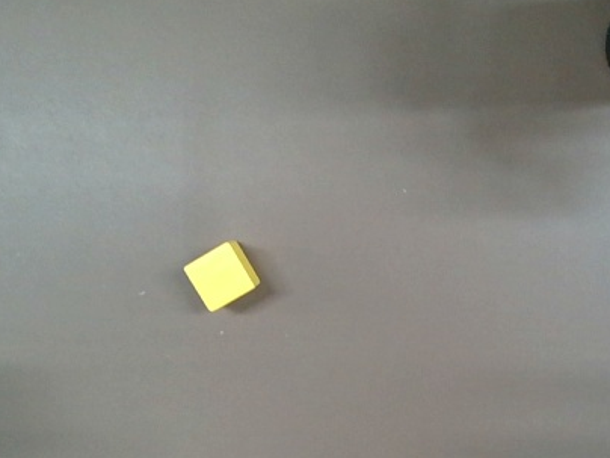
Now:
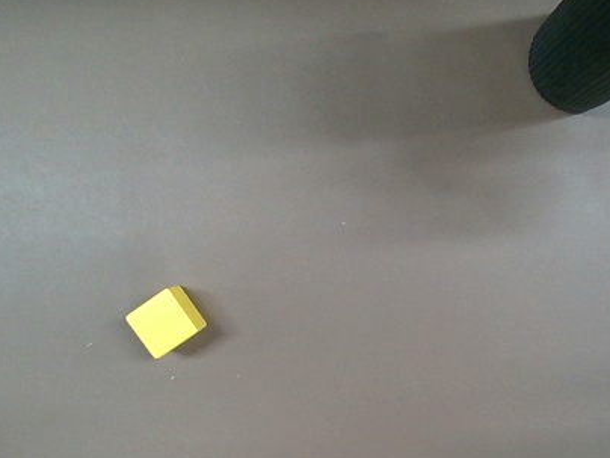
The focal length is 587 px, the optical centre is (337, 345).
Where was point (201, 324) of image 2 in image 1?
[256, 280]
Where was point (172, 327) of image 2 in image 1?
[229, 281]
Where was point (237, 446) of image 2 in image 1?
[280, 404]
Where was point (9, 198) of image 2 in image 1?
[73, 140]
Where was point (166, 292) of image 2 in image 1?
[226, 246]
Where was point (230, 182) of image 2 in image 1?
[294, 140]
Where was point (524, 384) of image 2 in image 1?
[568, 365]
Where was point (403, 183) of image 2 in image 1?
[468, 155]
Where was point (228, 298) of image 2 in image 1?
[283, 257]
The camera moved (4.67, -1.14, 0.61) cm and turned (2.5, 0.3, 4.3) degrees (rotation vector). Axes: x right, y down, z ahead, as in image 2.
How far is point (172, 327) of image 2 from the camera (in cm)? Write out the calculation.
In image 1: (229, 281)
Lens distortion: small
With the camera's turn undone = (229, 281) rotated by (-2.5, -0.3, -4.3) degrees = (223, 315)
Disparity in x = 223 - 172 = 51 px
Pixels from centre = 223 - 337 = -114 px
Depth = (focal length × move right - pixels from centre × move ahead) / disparity = (587 × 4.67 - (-114) × 0.61) / 51 = (2741.29 - (-69.54)) / 51 = 2810.83 / 51 = 55.1 cm
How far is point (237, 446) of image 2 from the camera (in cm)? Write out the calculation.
In image 1: (280, 404)
Lens distortion: small
With the camera's turn undone = (280, 404) rotated by (-2.5, -0.3, -4.3) degrees = (282, 434)
Disparity in x = 282 - 237 = 45 px
Pixels from centre = 282 - 337 = -55 px
Depth = (focal length × move right - pixels from centre × move ahead) / disparity = (587 × 4.67 - (-55) × 0.61) / 45 = (2741.29 - (-33.55)) / 45 = 2774.84 / 45 = 61.7 cm
